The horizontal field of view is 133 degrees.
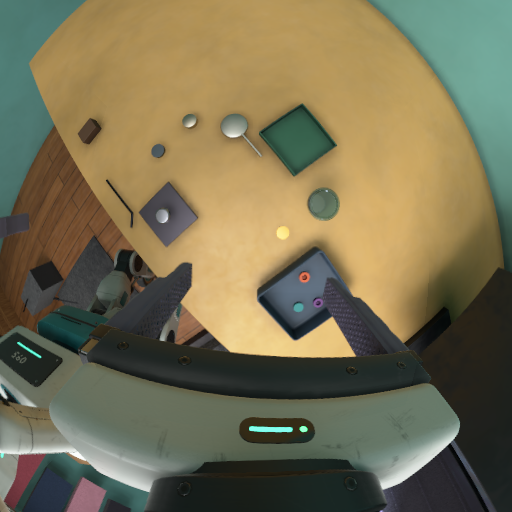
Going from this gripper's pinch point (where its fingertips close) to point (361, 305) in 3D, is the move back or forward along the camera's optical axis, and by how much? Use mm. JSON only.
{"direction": "back", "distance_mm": 61}

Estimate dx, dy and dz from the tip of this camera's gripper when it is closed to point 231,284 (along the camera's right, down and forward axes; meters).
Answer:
(-0.056, 0.036, 0.264)

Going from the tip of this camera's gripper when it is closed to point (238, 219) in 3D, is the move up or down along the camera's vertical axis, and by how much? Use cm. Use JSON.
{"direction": "up", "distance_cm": 9.8}

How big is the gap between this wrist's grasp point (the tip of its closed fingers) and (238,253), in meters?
0.25

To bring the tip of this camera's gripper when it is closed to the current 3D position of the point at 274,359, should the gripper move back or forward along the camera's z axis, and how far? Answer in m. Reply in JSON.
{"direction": "back", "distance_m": 0.135}

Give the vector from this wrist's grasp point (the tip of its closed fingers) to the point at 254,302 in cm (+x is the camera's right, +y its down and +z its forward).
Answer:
(-0.6, 7.8, 27.5)

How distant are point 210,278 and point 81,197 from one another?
4.948 feet

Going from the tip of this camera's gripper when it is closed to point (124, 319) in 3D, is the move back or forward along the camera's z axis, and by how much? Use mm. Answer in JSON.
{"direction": "back", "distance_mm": 111}

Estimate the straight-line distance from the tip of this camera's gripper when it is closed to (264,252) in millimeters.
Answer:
248

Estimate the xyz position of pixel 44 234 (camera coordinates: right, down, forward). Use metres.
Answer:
(-1.872, -0.190, 1.307)

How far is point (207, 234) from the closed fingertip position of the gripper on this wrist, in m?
0.27

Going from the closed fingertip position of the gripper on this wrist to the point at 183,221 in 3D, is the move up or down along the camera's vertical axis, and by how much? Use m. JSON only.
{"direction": "up", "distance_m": 0.095}

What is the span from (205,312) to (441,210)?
0.65m

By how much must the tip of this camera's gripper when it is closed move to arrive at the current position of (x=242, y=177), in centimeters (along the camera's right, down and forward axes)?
(-2.9, -17.9, 20.7)

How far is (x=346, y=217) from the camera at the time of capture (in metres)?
0.43

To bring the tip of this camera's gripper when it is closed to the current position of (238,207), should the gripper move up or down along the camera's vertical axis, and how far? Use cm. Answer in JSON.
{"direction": "up", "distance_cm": 12.1}

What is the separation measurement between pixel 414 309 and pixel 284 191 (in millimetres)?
480

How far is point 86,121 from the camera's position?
14.40 inches

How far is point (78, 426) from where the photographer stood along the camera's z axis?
3.0 centimetres

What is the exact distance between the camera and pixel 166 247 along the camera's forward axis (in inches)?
17.71
